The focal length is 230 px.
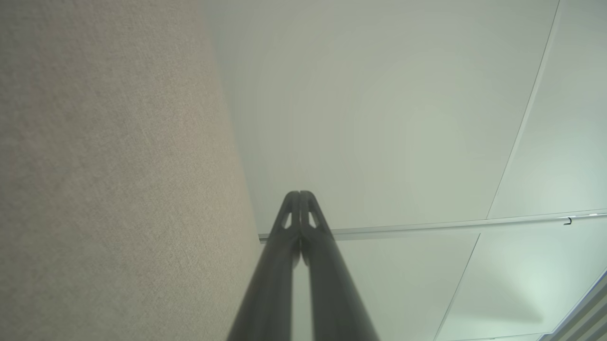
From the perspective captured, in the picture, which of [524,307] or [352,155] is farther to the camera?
[524,307]

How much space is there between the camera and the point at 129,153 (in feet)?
0.57

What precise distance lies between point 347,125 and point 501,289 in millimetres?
1104

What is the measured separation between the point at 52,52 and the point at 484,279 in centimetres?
144.2

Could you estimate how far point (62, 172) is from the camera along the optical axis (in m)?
0.13

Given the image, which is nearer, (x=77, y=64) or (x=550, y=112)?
(x=77, y=64)

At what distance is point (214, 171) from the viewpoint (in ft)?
1.05

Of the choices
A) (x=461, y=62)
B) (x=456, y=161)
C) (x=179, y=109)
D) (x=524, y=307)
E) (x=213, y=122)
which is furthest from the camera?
(x=524, y=307)

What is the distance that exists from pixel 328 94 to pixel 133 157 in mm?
595

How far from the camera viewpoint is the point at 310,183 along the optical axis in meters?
0.86

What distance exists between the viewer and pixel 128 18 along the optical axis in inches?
6.89

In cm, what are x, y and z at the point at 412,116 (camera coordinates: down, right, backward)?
(-14.7, 33.5, -69.7)

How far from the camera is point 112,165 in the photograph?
159 mm

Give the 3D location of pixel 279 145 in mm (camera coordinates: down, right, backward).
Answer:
(-66, -75, -784)

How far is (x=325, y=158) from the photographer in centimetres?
80.2

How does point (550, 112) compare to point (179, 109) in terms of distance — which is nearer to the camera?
point (179, 109)

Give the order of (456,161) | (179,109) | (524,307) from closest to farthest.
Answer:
(179,109), (456,161), (524,307)

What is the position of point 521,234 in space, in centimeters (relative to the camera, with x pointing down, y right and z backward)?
(28.0, 89.0, -90.4)

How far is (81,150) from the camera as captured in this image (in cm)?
13.8

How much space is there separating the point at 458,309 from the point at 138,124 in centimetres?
148.7

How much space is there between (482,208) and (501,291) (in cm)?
55.8

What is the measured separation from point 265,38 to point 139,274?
62.2 centimetres

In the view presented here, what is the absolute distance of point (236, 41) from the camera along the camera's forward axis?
632 mm
